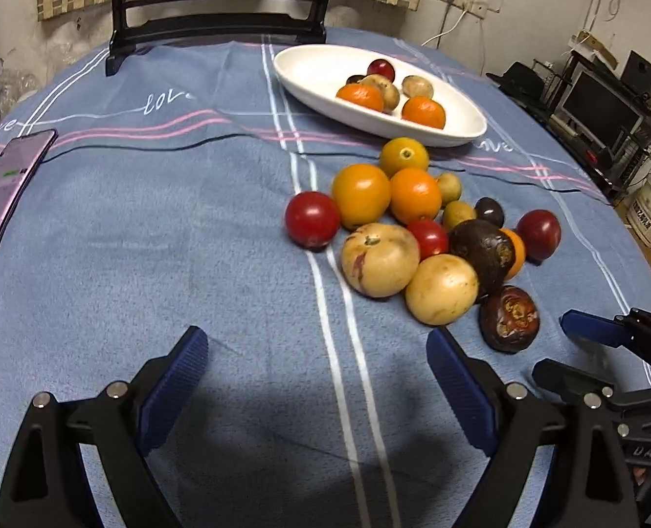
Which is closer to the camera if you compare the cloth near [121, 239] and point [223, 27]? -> cloth near [121, 239]
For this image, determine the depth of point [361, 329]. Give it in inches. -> 5.8
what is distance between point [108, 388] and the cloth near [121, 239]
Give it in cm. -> 10.9
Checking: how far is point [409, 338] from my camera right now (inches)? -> 5.8
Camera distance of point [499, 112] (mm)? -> 395
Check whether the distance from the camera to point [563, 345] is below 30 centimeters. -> Yes
